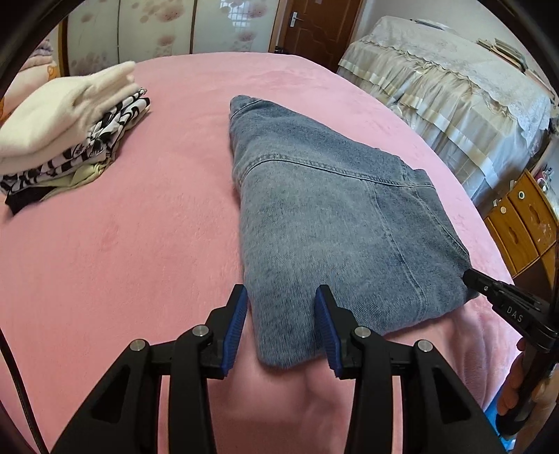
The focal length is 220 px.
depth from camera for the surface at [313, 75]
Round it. 65 centimetres.
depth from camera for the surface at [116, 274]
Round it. 14 centimetres.
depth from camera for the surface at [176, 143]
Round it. 26 centimetres.
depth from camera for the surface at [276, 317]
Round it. 13 centimetres.
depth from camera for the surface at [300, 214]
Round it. 17 centimetres.
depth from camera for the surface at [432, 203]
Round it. 25 centimetres.
